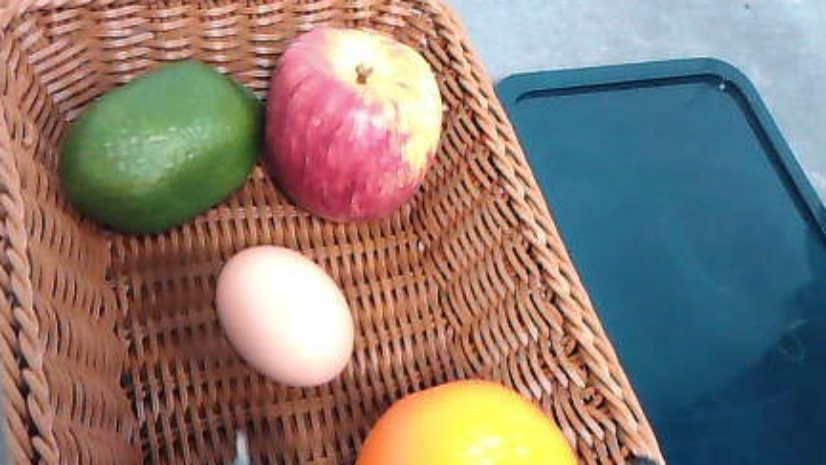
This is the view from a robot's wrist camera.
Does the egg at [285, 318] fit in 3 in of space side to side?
yep
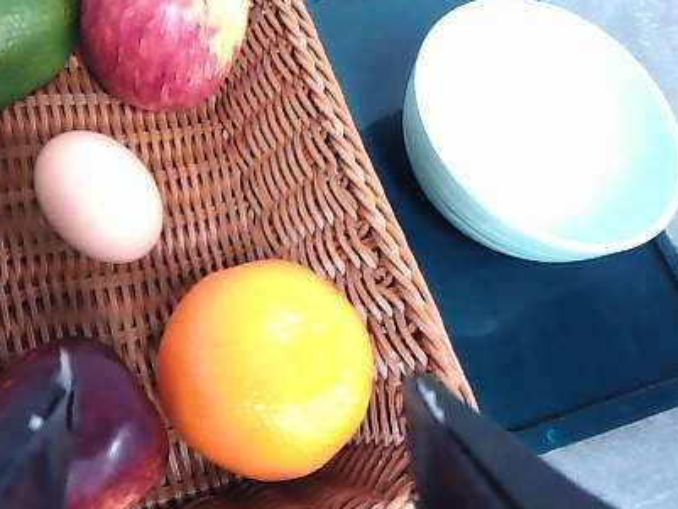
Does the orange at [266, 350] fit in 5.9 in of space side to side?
yep
